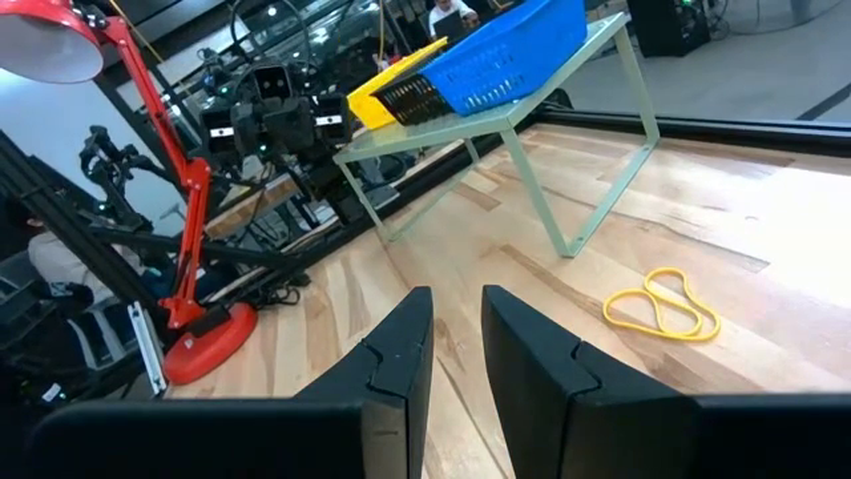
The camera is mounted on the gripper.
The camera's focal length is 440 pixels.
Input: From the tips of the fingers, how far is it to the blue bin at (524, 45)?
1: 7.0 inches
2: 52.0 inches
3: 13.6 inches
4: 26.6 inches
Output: 3: 13.6 inches
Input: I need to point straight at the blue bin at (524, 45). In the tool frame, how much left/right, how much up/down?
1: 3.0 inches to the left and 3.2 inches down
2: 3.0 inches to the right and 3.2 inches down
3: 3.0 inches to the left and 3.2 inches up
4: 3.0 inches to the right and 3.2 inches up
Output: 4: 3.0 inches to the right and 3.2 inches up
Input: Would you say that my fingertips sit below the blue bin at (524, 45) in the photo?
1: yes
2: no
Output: 1: yes
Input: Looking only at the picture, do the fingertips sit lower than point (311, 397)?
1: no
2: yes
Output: 1: no
